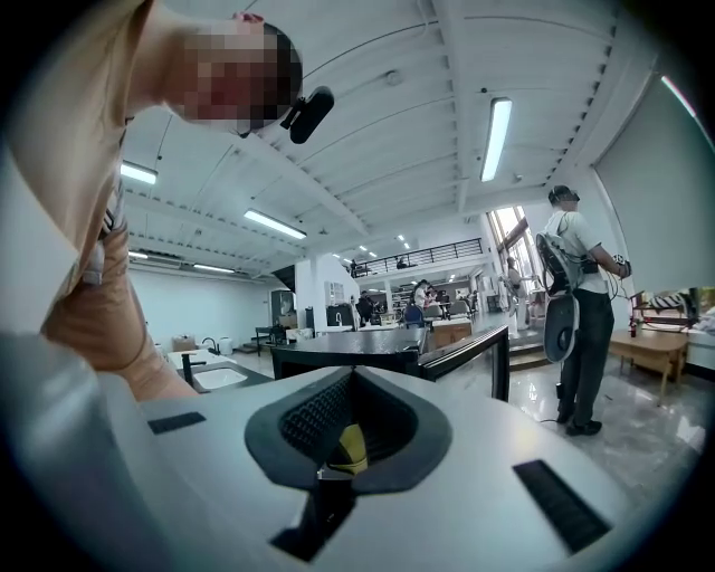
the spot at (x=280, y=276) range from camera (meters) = 4.8
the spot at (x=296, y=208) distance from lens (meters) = 2.7
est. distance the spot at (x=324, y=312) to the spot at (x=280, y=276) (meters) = 1.9
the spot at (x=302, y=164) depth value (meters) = 1.8
